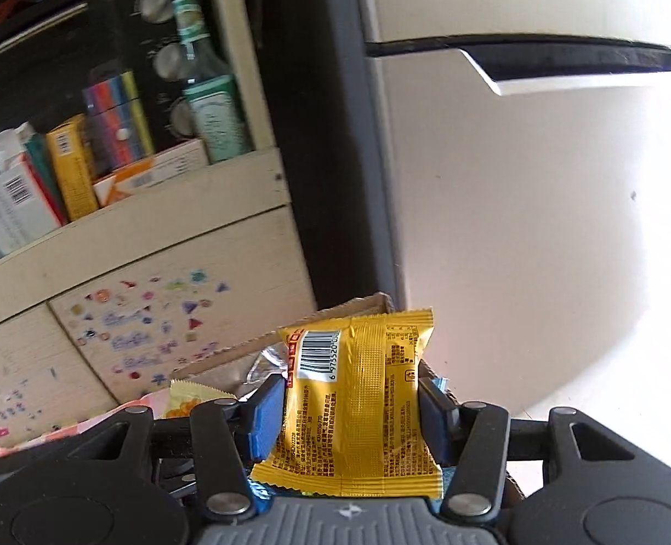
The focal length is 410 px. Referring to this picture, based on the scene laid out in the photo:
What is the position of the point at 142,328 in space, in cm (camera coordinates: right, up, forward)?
(-20.0, -5.6, 38.5)

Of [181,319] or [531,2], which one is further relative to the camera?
[181,319]

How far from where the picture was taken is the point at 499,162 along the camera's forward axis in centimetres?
31.6

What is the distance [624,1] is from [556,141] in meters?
0.194

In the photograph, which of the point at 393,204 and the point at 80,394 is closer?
the point at 393,204

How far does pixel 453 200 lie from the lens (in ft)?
1.052

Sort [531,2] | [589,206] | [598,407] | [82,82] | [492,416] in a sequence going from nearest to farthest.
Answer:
1. [492,416]
2. [531,2]
3. [82,82]
4. [589,206]
5. [598,407]

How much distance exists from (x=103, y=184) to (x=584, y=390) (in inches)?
30.03

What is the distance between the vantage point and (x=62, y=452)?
0.208 ft

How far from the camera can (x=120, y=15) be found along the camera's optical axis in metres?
0.302

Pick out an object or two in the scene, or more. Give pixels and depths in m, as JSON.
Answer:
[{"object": "fridge", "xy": [526, 218], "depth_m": 0.358}, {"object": "cabinet", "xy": [143, 333], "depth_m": 0.388}]

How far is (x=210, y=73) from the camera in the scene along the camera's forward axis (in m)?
0.340

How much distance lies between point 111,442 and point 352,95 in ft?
1.137

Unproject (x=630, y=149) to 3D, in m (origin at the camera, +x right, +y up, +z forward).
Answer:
(0.348, 0.151, 0.375)

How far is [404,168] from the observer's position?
0.294 meters

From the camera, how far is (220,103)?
34.8 centimetres

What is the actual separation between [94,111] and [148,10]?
4.49 inches

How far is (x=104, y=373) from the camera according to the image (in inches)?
15.38
